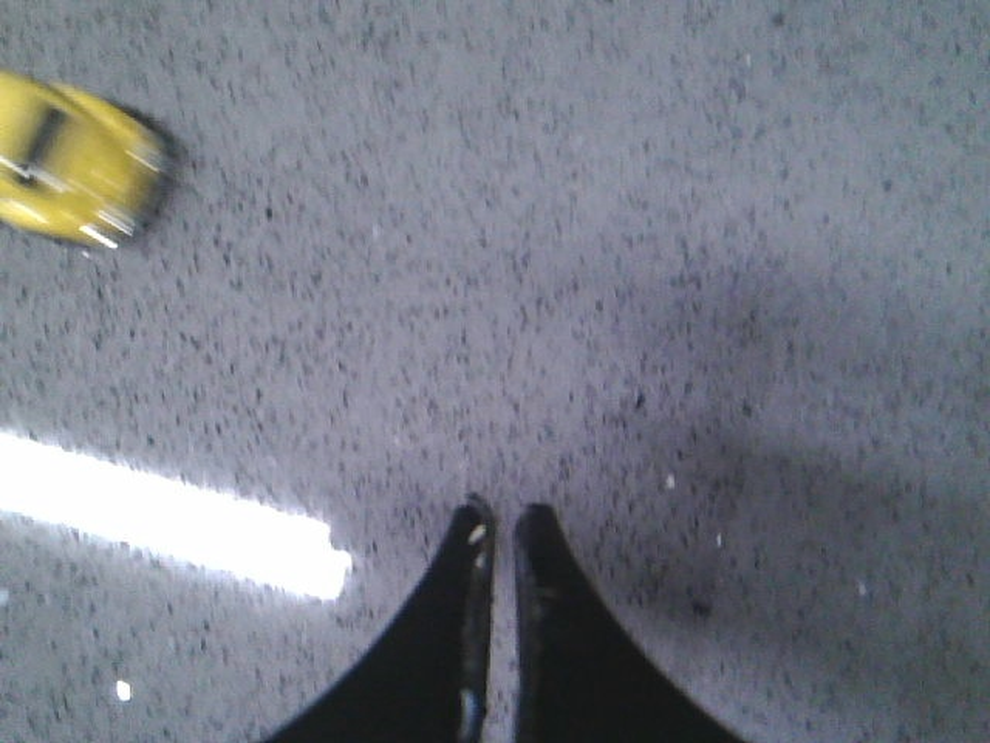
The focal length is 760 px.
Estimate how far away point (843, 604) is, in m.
0.24
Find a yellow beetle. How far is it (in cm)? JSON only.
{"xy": [84, 166], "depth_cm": 22.4}
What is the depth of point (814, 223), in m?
0.26
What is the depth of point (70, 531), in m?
0.24
